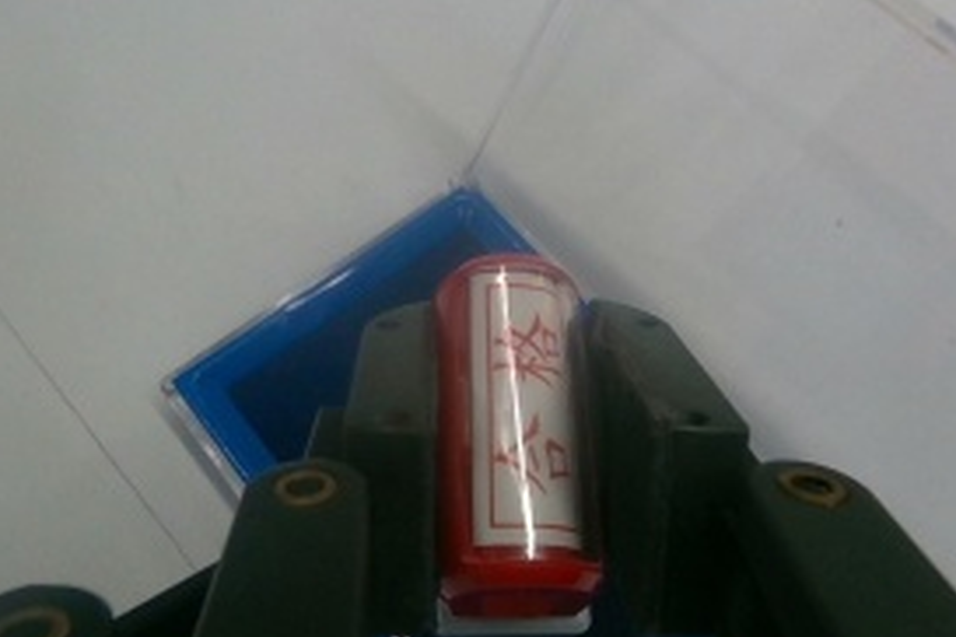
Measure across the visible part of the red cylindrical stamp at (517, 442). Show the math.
Actual size: about 4.3 cm
Endpoints: (512, 256), (522, 616)
Size in pixels = sqrt((522 - 512)^2 + (616 - 256)^2) = 360 px
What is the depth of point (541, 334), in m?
0.093
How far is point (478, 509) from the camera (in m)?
0.081
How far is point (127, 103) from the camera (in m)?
0.210
